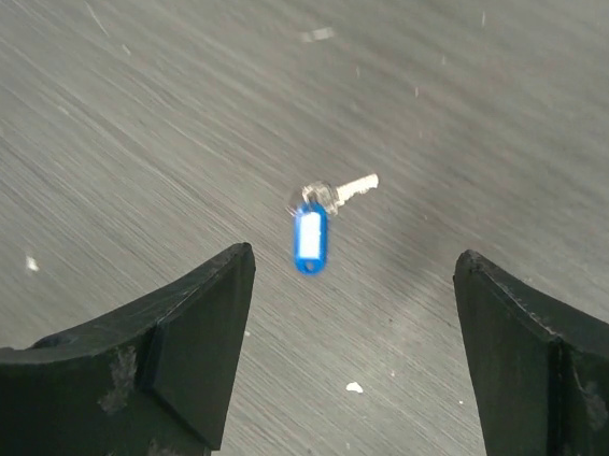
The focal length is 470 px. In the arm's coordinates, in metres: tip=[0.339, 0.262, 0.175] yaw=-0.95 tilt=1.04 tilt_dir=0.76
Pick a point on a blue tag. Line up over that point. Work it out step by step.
Blue tag: pixel (311, 218)
Spot straight below the gripper: (411, 266)
Offset right in the picture ≈ -0.066 m
Offset up in the picture ≈ 0.032 m
Picture right, in the arm's axes = (cos(yaw), sin(yaw)) = (cos(-0.95), sin(-0.95)) = (0.582, -0.813)
Picture up, in the arm's axes = (-sin(yaw), cos(yaw)) = (0.813, 0.582)
Move = offset right · picture right + offset up · picture up = -0.066 · (0.582, -0.813) + 0.032 · (0.813, 0.582) = (-0.012, 0.072) m
Target = tip + move = (0.339, 0.262) + (-0.012, 0.072) = (0.327, 0.334) m
Distance to move = √((-0.012)² + 0.072²) = 0.073 m
Lined up before the move (within 0.02 m)? 0.073 ≥ 0.02, so no
